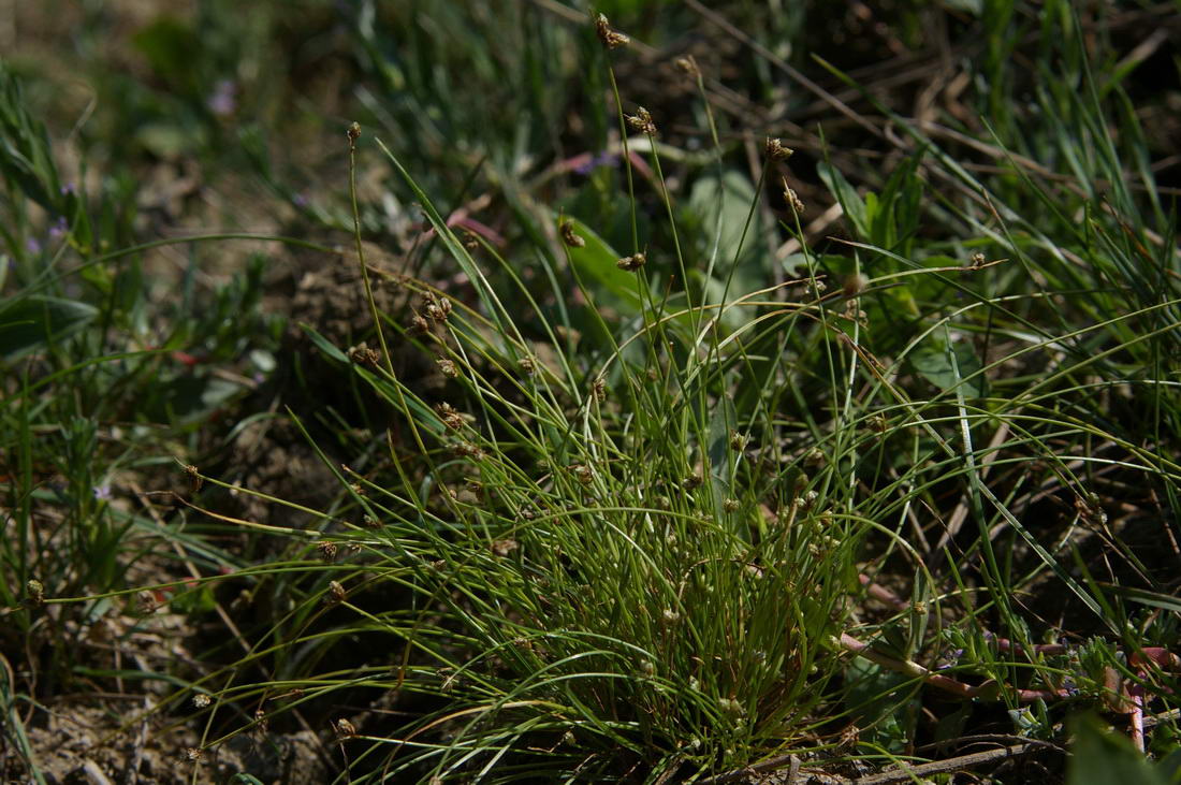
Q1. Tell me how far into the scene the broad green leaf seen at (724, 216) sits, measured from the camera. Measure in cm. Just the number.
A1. 38.7

